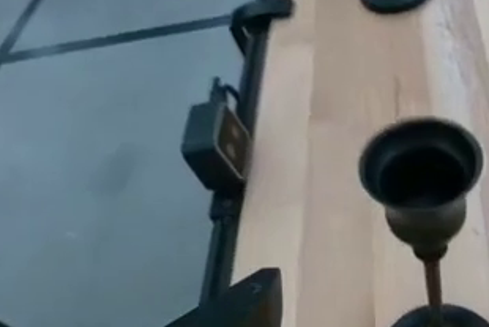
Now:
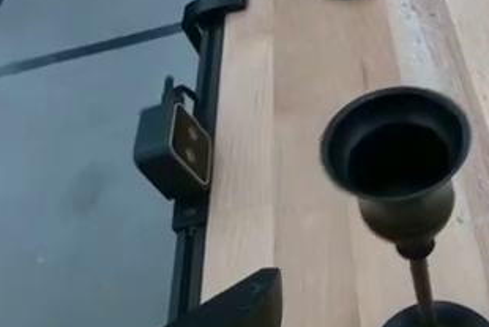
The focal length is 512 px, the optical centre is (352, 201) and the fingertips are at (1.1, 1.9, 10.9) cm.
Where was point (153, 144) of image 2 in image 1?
[200, 139]
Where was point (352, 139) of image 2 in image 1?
[385, 158]
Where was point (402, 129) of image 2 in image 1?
[427, 152]
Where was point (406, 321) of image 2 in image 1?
[417, 319]
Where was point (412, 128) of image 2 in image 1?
[436, 152]
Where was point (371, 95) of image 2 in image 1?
[404, 122]
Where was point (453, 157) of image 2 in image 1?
[467, 179]
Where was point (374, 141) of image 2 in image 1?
[403, 161]
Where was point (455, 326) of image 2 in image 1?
[460, 325]
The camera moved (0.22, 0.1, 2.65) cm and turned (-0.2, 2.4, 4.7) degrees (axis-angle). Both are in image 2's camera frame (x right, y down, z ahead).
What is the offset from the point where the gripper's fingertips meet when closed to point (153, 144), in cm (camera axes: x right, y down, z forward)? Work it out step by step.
Match in image 1: (200, 139)
Lens distortion: small
With the camera's turn undone = (200, 139) rotated by (0.2, -2.4, -4.7) degrees = (172, 150)
Parallax in x = 172 - 153 = 19 px
Pixels from centre = 172 - 352 = -180 px
Depth = (focal length * move right - pixels from centre * move ahead) / parallax = (512 * 0.22 - (-180) * 2.65) / 19 = (112.64 - (-477)) / 19 = 589.64 / 19 = 31.0 cm
Right of the camera = (x - centre x) * depth / focal length = (153 - 352) * 31.0 / 512 = -12.0 cm
Down from the camera = (y - centre y) * depth / focal length = (144 - 201) * 31.0 / 512 = -3.5 cm
Offset = (right, down, depth) - fingertips = (-12.0, -3.5, 31.0) - (1.1, 1.9, 10.9) = (-13.1, -5.4, 20.1) cm
Between the fingers? no
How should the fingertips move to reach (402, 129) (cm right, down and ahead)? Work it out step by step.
Match in image 1: (427, 152)
Lens distortion: small
With the camera's turn undone = (427, 152) rotated by (0.2, -2.4, -4.7) degrees = (401, 145)
Parallax in y = 145 - 129 = 16 px
Pixels from centre = 145 - 201 = -56 px
Depth = (focal length * move down - pixels from centre * move ahead) / parallax = (512 * 0.1 - (-56) * 2.65) / 16 = (51.2 - (-148.4)) / 16 = 199.6 / 16 = 12.5 cm
Right of the camera = (x - centre x) * depth / focal length = (402 - 352) * 12.5 / 512 = 1.2 cm
Down from the camera = (y - centre y) * depth / focal length = (129 - 201) * 12.5 / 512 = -1.8 cm
Offset = (right, down, depth) - fingertips = (1.2, -1.8, 12.5) - (1.1, 1.9, 10.9) = (0.1, -3.7, 1.6) cm
Between the fingers? no
